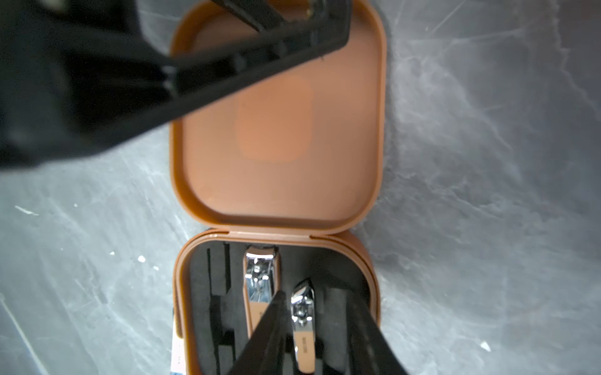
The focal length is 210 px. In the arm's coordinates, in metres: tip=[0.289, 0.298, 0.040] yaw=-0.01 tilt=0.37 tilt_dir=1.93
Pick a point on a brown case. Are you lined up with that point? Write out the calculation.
Brown case: at (276, 207)
Where the gripper would land: (308, 293)
Offset right in the image: about -0.016 m
Offset up in the image: about 0.038 m
Image right, in the arm's axes = (cos(yaw), sin(yaw)) = (cos(-0.01), sin(-0.01)) = (1.000, -0.010)
Image up, in the arm's axes = (-sin(yaw), cos(yaw)) = (0.010, 1.000)
Move = offset right * image right + offset up * image up = -0.016 * (1.000, -0.010) + 0.038 * (0.010, 1.000) = (-0.016, 0.038) m
New position = tip + move = (0.289, 0.298) + (-0.016, 0.038) = (0.273, 0.336) m
Length of the move = sqrt((-0.016)^2 + 0.038^2) = 0.041 m
Lined up (within 0.02 m)? 0.041 >= 0.02, so no
